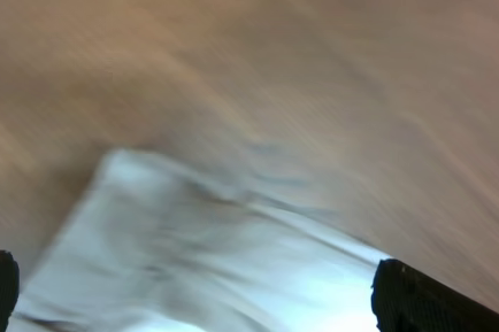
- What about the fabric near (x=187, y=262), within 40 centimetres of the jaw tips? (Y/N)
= Y
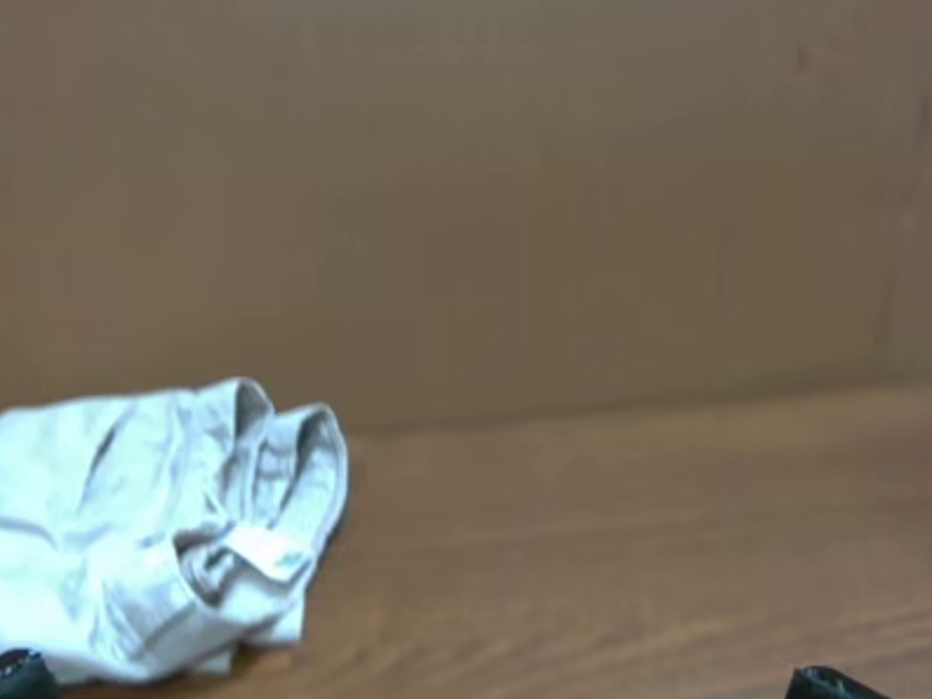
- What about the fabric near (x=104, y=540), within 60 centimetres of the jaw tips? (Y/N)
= Y
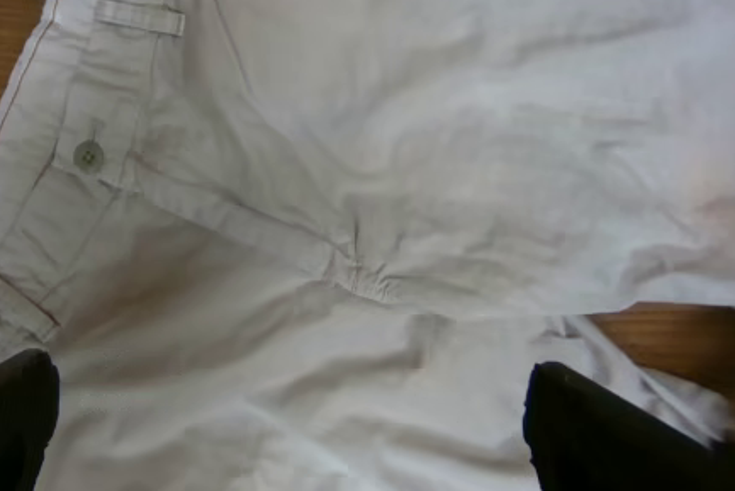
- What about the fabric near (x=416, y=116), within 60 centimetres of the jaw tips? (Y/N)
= Y
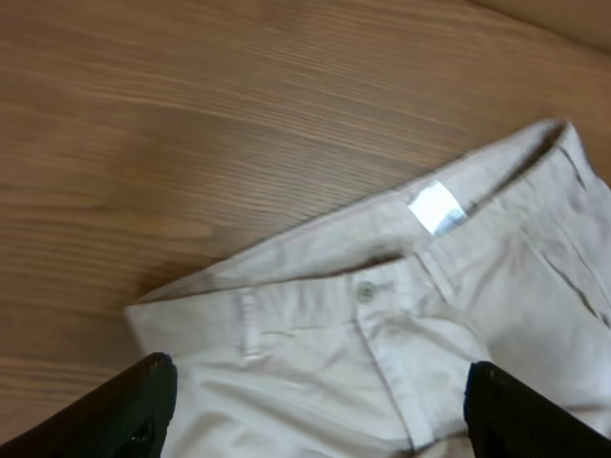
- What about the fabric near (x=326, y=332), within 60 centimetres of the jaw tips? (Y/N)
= Y
